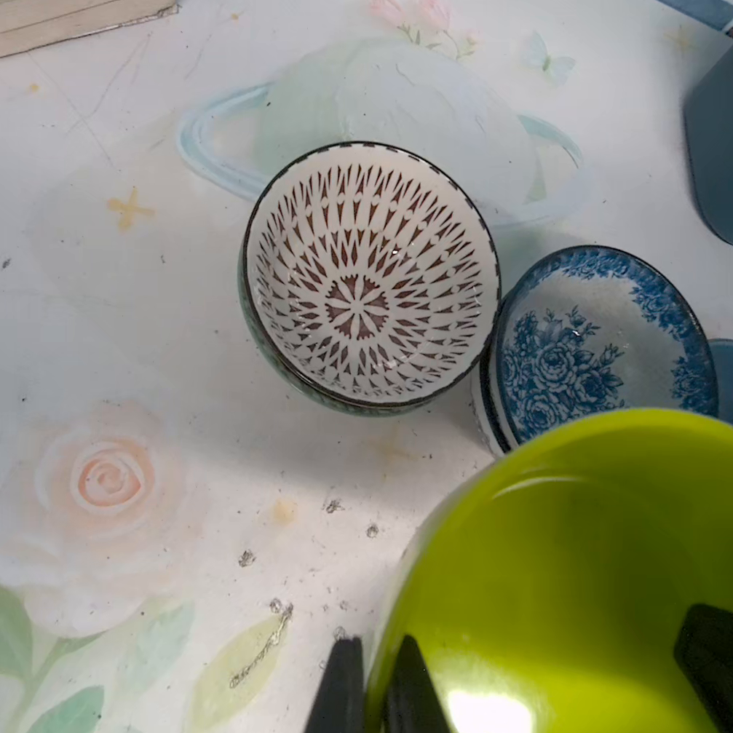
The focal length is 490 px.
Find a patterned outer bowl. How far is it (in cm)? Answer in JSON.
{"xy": [368, 255], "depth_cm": 25.9}
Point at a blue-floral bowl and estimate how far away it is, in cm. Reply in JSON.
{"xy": [596, 341], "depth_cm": 27.5}
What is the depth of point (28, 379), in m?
0.23
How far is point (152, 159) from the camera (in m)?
0.27
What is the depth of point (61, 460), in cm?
22.6
